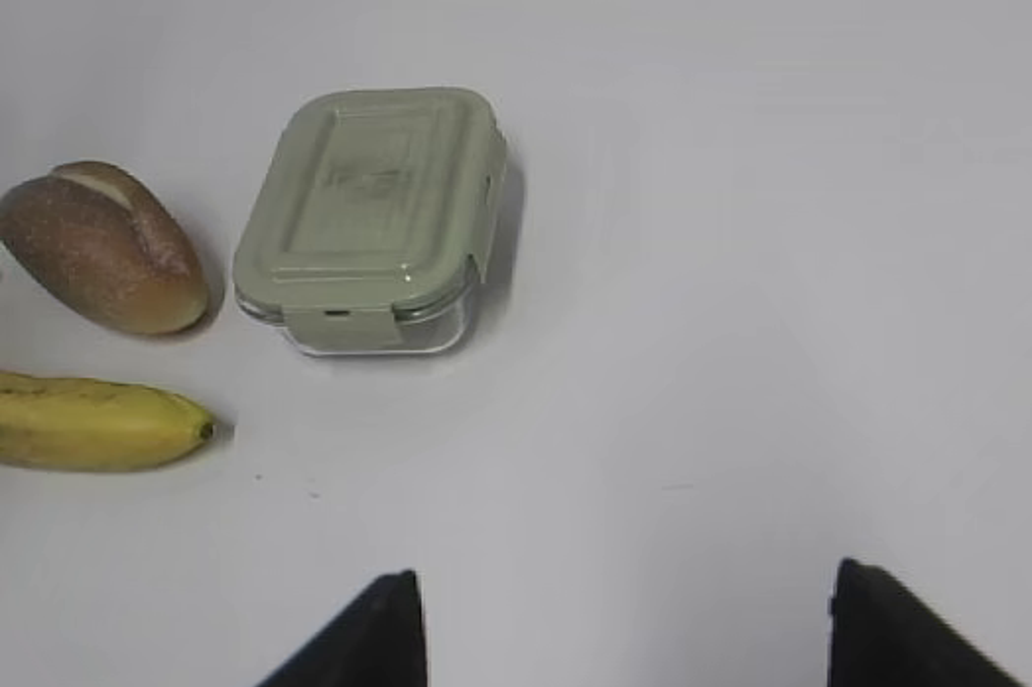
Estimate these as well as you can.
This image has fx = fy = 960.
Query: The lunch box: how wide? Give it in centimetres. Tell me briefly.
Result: My estimate is 10.7 centimetres.
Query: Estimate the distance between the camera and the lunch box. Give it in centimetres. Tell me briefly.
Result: 41.8 centimetres from the camera.
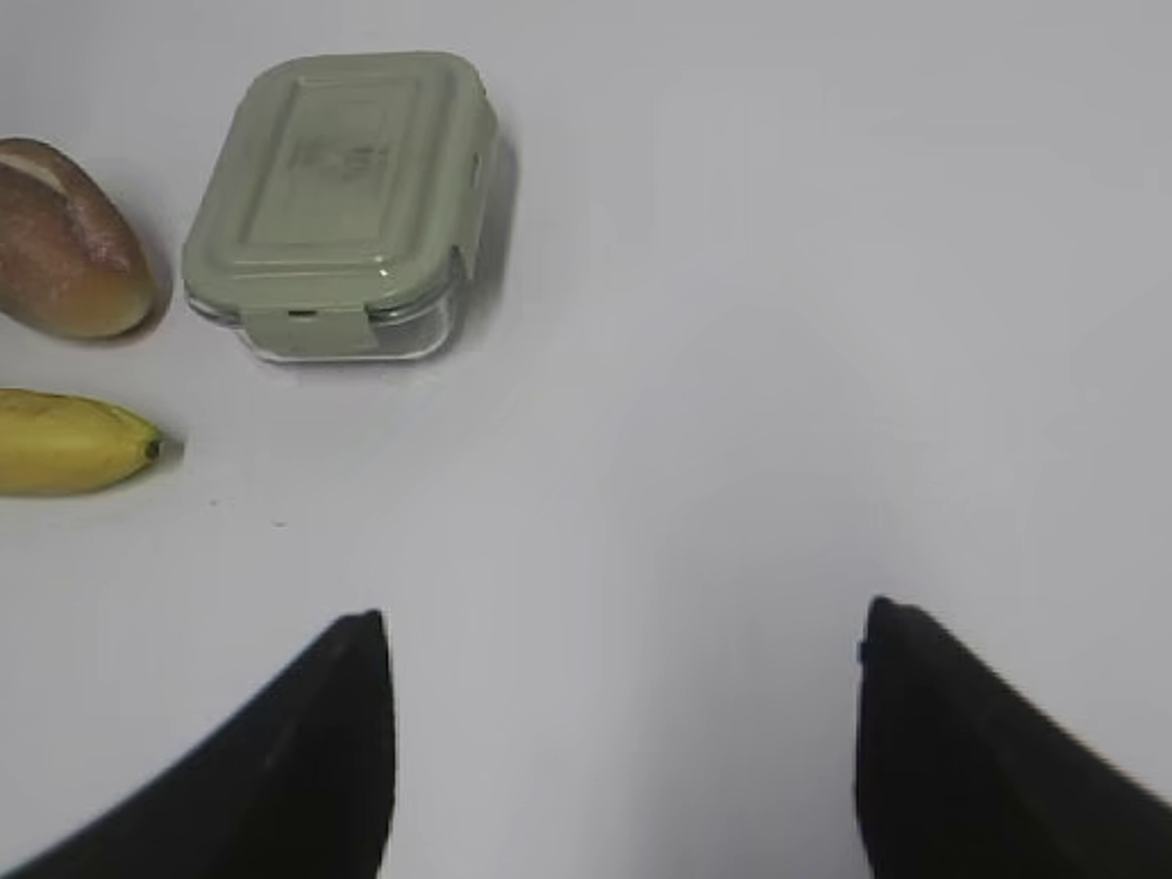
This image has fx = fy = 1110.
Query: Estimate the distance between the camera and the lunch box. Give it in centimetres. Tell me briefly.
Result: 41.6 centimetres from the camera.
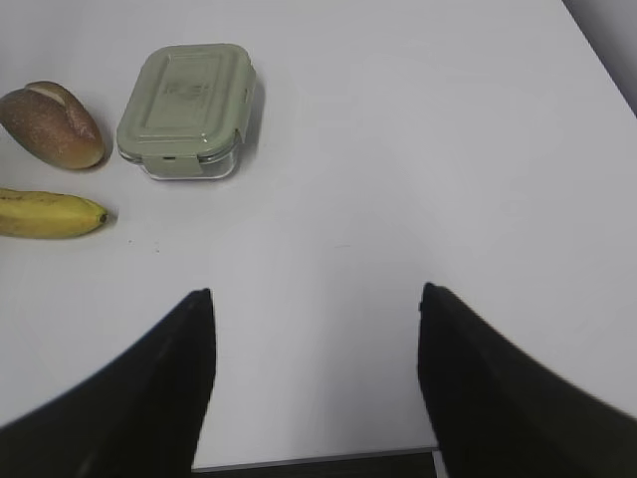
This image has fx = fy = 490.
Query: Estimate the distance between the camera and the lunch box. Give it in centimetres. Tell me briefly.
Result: 42.6 centimetres from the camera.
